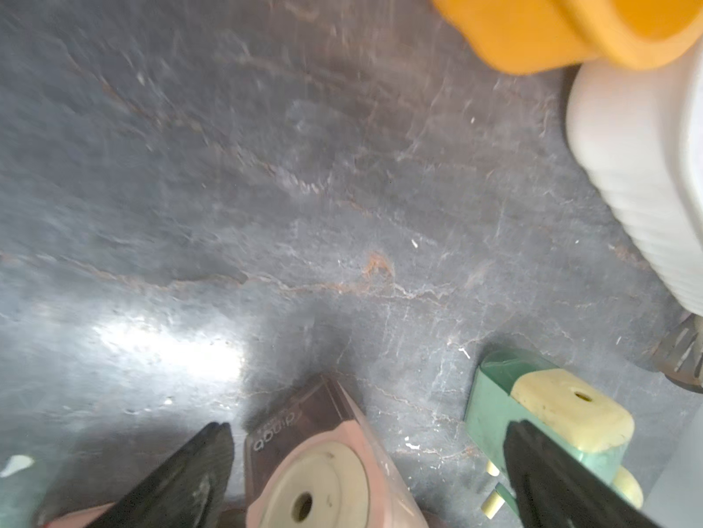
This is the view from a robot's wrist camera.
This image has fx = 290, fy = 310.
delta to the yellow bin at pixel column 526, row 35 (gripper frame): 6.2 cm right, then 11.1 cm up, then 7.8 cm forward.
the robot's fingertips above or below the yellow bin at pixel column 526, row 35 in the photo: Below.
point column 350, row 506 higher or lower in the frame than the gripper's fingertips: Lower.
